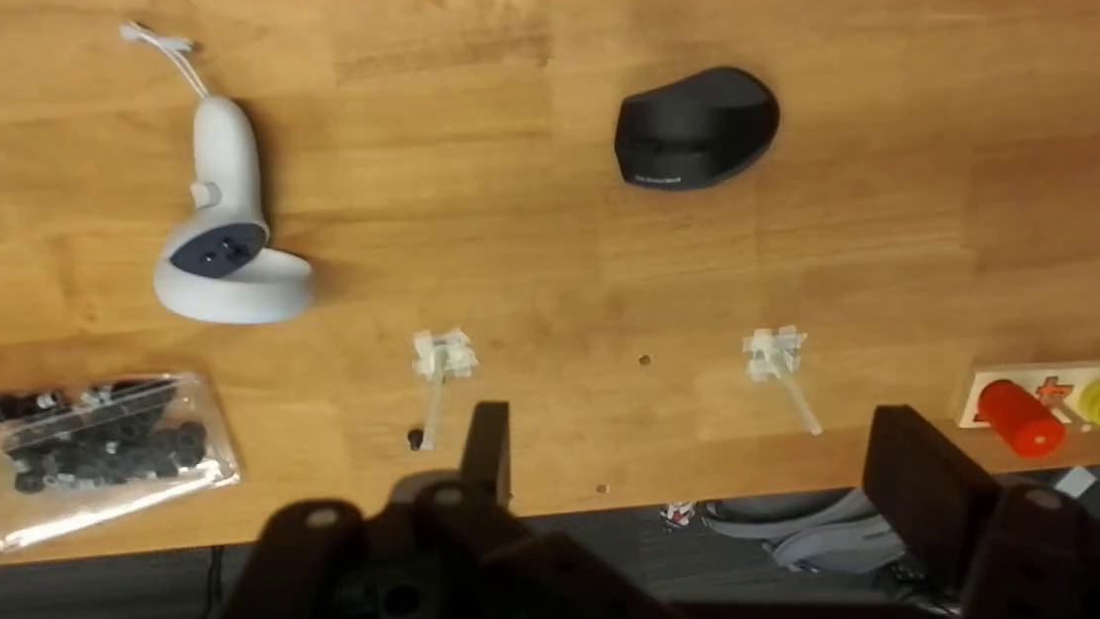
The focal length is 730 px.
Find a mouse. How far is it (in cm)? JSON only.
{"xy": [699, 124], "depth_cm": 44.2}
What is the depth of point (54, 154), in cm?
47.6
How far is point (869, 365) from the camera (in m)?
0.571
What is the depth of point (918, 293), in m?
0.541
